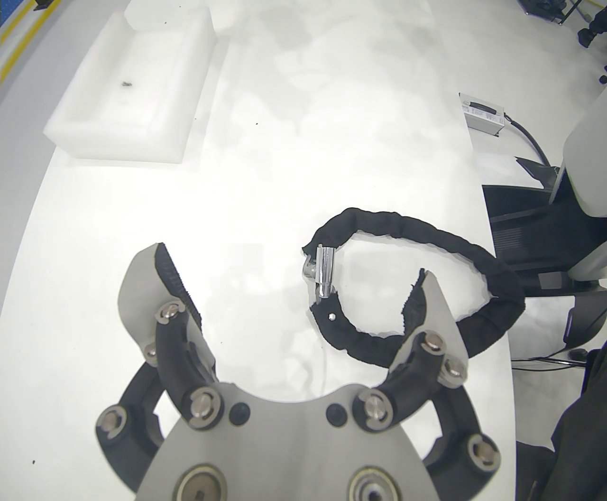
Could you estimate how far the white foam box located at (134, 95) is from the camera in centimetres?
30.5
